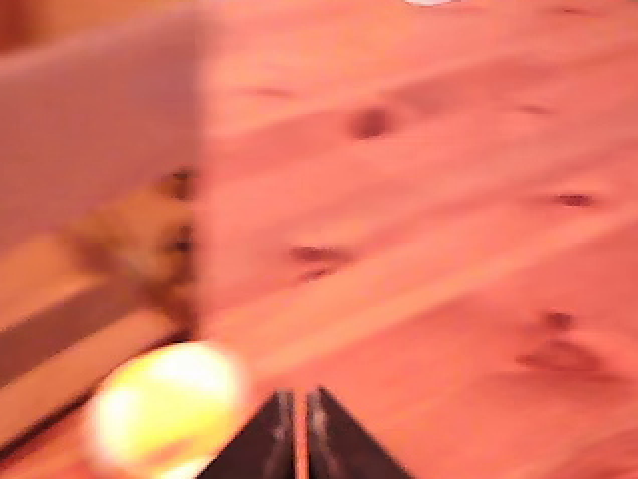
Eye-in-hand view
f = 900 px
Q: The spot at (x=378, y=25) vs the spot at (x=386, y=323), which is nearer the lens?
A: Going with the spot at (x=386, y=323).
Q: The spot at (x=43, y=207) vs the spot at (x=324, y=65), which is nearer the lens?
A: Going with the spot at (x=43, y=207).
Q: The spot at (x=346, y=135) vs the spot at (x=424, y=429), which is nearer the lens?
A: Going with the spot at (x=424, y=429).
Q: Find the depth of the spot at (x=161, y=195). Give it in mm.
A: It's 348 mm away.
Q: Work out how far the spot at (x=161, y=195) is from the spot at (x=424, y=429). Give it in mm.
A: 148 mm or so.
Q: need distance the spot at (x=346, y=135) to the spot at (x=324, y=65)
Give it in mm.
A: About 90 mm.
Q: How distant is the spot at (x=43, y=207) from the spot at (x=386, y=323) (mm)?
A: Close to 190 mm.
